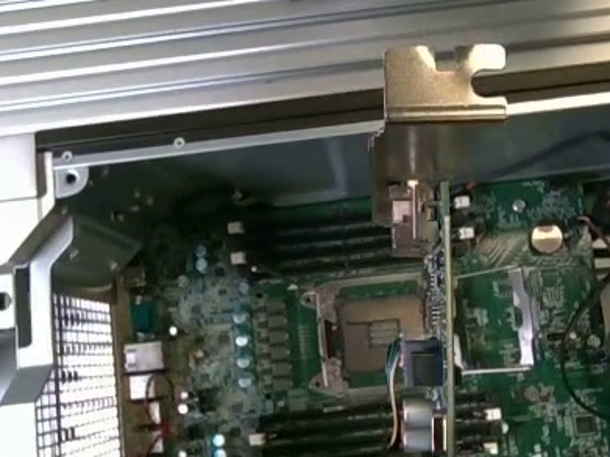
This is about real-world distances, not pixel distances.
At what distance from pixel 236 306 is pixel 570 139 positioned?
0.753ft

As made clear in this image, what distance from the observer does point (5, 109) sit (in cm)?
48.1

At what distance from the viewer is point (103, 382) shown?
35.6 centimetres

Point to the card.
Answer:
(448, 323)

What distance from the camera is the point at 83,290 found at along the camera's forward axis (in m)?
0.35

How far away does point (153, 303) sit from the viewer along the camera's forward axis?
416 mm

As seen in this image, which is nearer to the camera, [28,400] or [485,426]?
[28,400]

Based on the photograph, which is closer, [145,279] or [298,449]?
[298,449]

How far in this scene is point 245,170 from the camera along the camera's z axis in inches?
12.83

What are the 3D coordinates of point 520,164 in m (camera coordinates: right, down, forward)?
(0.130, -0.039, 0.365)

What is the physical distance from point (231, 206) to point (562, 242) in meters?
0.22

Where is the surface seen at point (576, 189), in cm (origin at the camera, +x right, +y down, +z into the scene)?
(18.1, -2.6, 39.9)

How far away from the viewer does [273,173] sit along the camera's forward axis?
34.4 centimetres

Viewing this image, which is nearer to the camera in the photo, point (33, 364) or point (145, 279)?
point (33, 364)

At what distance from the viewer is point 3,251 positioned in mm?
279

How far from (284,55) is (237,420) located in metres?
0.26

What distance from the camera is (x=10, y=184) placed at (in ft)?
0.92

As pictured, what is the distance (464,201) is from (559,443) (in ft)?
0.54
